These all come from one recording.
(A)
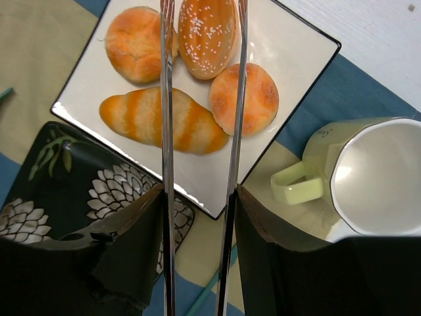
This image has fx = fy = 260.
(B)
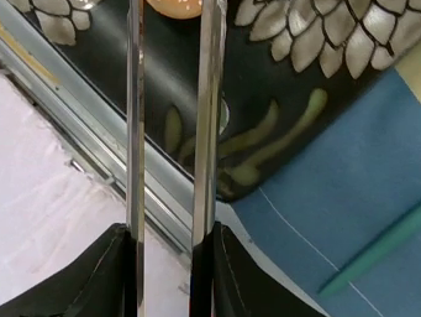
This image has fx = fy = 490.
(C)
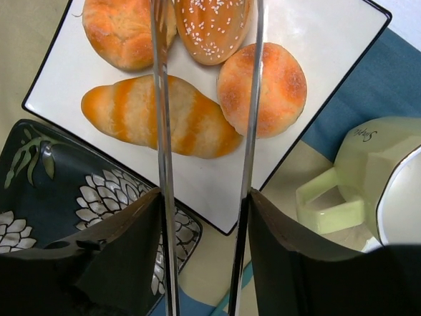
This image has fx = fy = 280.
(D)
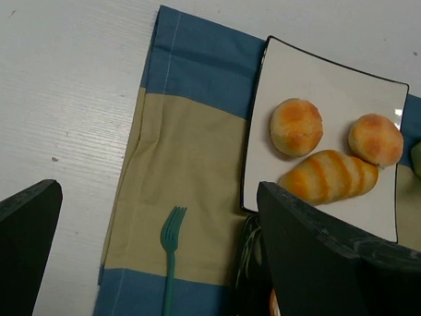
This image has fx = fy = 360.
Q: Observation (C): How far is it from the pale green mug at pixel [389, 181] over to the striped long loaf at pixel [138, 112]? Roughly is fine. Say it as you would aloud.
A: one hundred sixty-seven millimetres
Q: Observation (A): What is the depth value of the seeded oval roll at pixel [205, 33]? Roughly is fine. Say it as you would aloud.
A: two hundred thirteen millimetres
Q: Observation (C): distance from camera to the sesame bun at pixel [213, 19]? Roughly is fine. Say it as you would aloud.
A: one hundred seventy-seven millimetres
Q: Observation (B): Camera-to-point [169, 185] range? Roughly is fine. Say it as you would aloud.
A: two hundred seventy-five millimetres
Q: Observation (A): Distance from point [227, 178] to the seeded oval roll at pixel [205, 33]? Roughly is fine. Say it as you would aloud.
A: one hundred forty-two millimetres
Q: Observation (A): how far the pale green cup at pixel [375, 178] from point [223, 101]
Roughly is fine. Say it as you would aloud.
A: one hundred sixty millimetres
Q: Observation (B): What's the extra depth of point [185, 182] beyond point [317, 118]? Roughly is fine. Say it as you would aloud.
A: forty-seven millimetres
